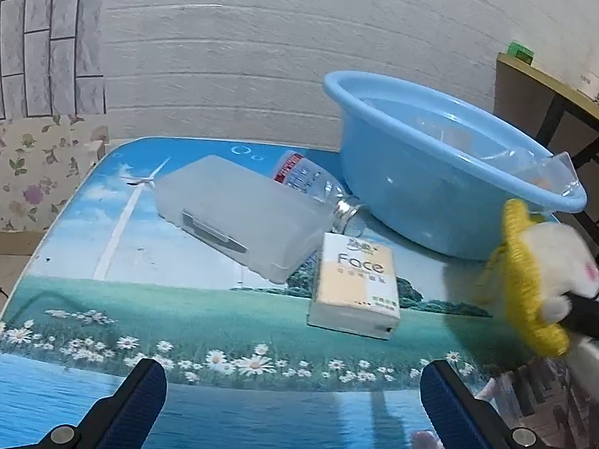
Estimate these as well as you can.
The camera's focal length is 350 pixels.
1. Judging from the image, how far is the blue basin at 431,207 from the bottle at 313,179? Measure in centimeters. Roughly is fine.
9 centimeters
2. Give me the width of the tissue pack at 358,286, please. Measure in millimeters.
48 millimeters
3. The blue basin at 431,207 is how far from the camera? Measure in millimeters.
219 millimeters
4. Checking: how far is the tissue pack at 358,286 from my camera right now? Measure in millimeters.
183 millimeters
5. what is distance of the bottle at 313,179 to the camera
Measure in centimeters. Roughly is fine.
24 centimeters
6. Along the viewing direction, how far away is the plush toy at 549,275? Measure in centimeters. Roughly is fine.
14 centimeters
